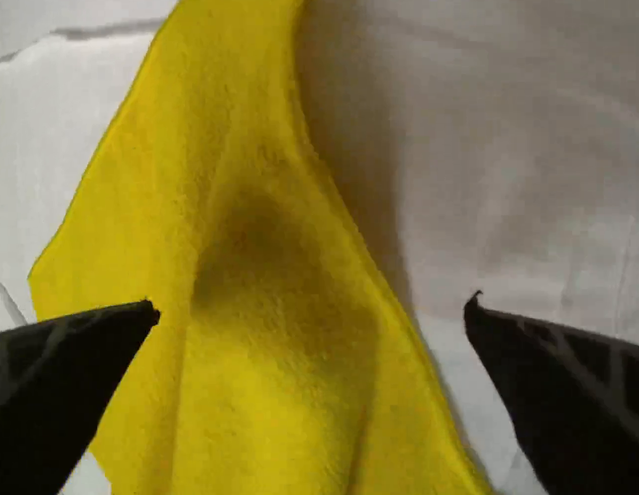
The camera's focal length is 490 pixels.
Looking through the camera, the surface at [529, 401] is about 9 centimeters away.
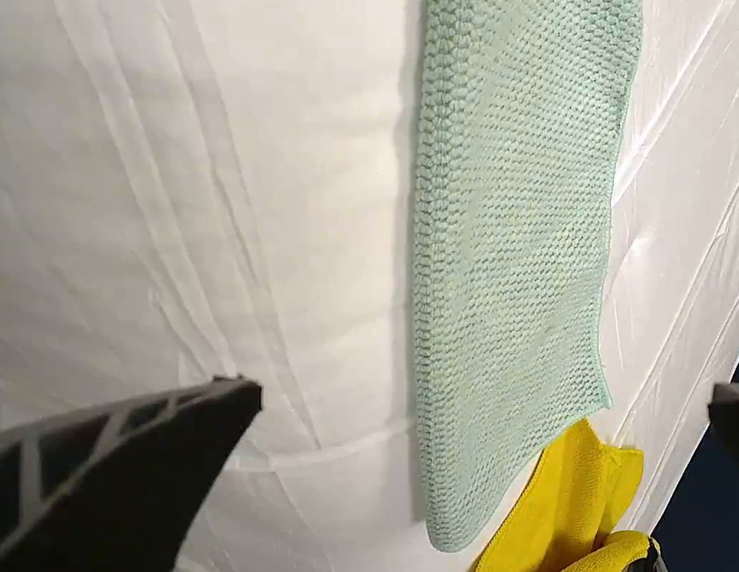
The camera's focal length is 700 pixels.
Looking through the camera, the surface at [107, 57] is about 18 centimeters away.
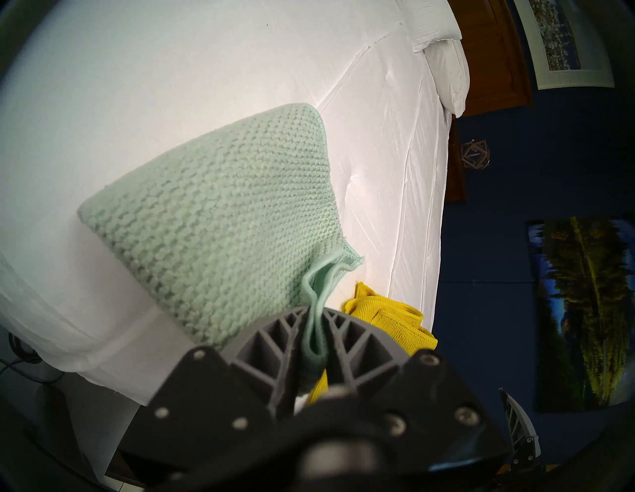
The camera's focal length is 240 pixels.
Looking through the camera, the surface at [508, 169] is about 176 centimeters away.
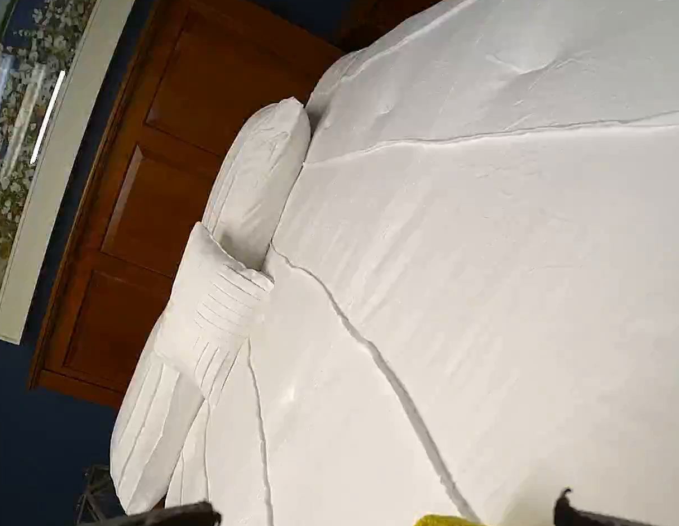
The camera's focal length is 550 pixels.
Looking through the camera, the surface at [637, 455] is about 18 centimeters away.
